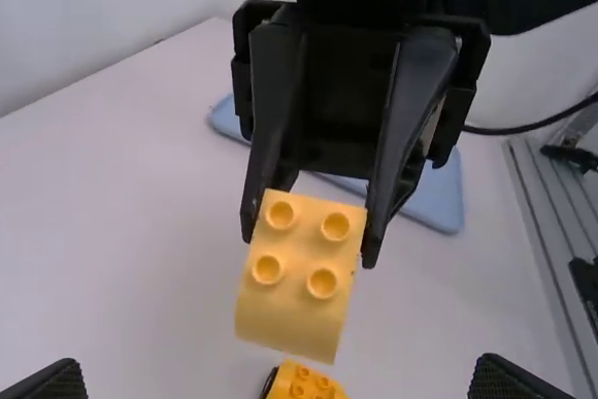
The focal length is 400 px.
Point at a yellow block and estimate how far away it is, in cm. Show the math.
Position in the image: (302, 274)
Edges: (282, 350), (316, 198)
Apparent size = sqrt((316 - 282)^2 + (350 - 198)^2) = 156 px
Actual size: about 4.6 cm
Depth = focal length * actual size / apparent size = 400 * 4.6 / 156 = 11.8 cm
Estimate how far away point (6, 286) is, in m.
0.30
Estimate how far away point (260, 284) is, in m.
0.11
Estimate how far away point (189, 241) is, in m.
0.39
